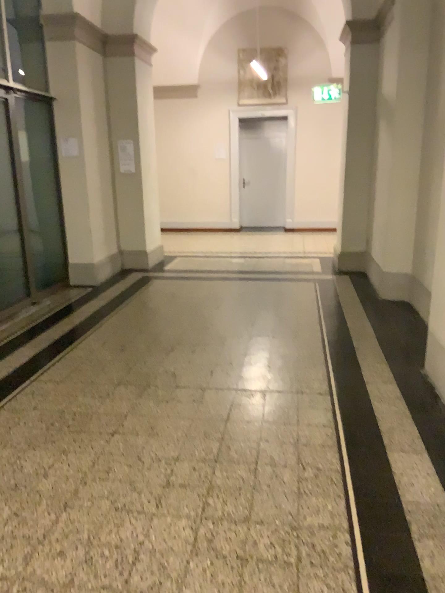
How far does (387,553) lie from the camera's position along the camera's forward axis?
1.86 metres

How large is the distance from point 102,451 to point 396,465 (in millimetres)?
1467

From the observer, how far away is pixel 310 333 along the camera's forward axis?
425 centimetres

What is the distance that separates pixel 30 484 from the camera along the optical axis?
231 centimetres

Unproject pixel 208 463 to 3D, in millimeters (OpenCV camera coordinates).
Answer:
(-64, 857, 2449)

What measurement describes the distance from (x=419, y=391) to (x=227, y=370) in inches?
50.5

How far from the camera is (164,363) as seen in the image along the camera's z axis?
3678 mm

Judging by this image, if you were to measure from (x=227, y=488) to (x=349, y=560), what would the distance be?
63 cm

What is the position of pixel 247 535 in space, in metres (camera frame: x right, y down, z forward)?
(0.11, 0.97, 1.97)

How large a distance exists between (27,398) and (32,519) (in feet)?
3.93

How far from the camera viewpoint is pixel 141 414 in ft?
9.61

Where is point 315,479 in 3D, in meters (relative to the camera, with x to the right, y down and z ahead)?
(0.44, 0.88, 2.30)

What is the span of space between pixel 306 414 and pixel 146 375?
1.18 metres

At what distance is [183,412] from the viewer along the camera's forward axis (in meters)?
2.94

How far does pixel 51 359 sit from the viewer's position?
12.4 ft

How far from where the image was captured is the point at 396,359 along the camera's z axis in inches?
145

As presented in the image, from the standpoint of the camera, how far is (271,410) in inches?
117

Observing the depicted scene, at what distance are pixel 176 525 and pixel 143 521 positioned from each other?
0.46 ft
